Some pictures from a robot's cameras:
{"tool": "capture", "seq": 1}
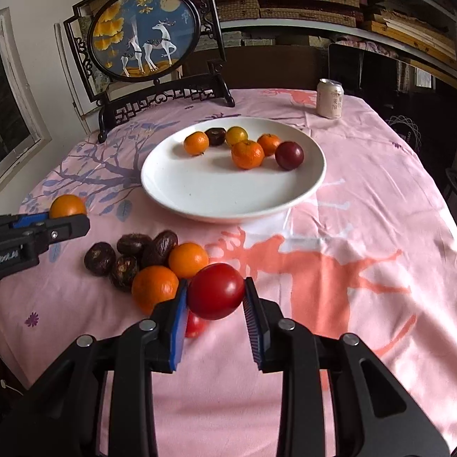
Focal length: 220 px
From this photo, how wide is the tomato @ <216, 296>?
About 1.3 inches across.
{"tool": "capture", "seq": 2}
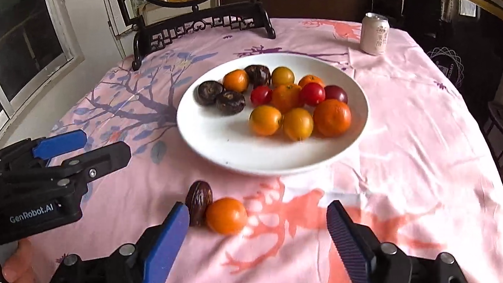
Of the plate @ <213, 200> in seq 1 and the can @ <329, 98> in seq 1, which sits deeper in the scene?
I think the can.
